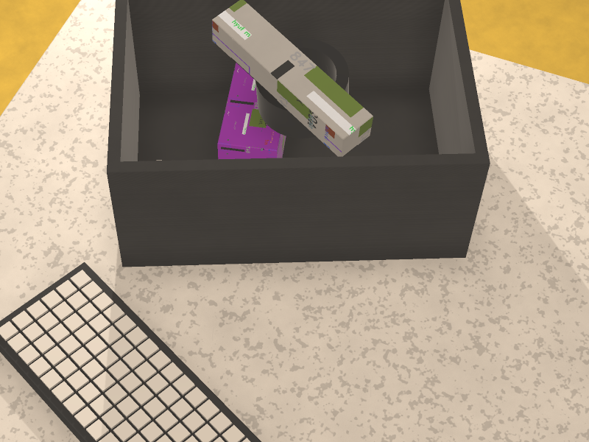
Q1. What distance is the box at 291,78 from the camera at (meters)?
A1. 1.25 m

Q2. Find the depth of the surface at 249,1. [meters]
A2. 1.33 m

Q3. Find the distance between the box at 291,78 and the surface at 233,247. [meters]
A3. 0.19 m

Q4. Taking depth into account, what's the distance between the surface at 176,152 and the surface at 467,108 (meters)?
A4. 0.36 m

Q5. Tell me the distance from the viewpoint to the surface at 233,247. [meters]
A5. 1.29 m

